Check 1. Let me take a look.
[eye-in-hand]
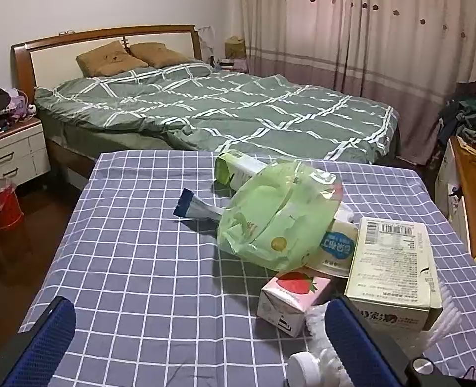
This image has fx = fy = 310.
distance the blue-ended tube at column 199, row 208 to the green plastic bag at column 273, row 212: 11.9 cm
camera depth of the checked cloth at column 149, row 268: 33.5 cm
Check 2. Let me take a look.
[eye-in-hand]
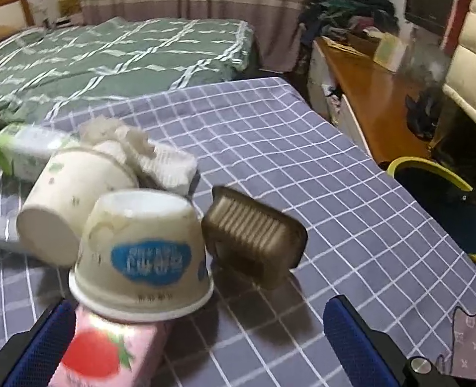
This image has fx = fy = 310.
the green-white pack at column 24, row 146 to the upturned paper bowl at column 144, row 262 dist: 21.1 cm
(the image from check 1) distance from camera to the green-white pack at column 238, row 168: 47.1 cm
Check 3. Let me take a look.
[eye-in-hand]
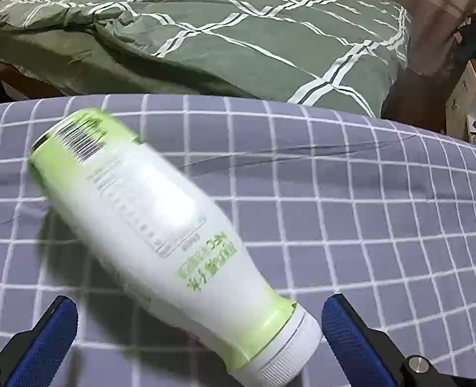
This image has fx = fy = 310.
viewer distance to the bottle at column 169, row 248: 10.2 cm
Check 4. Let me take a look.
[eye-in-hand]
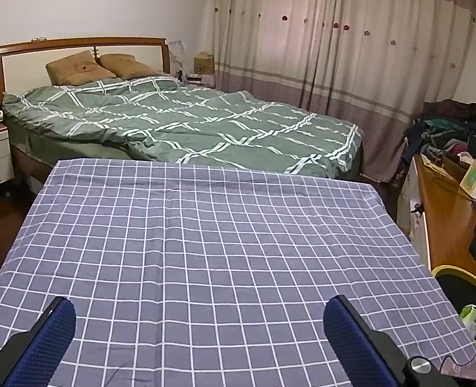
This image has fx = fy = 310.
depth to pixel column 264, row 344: 27.3 cm
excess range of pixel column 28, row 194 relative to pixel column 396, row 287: 125.5 cm
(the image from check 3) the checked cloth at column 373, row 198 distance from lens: 19.0 cm
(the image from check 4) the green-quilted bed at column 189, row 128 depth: 144.8 cm
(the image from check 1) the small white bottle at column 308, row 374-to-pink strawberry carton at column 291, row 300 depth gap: 6.3 cm
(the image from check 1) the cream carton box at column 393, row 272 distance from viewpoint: 22.7 cm
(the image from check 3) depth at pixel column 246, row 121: 18.6 cm
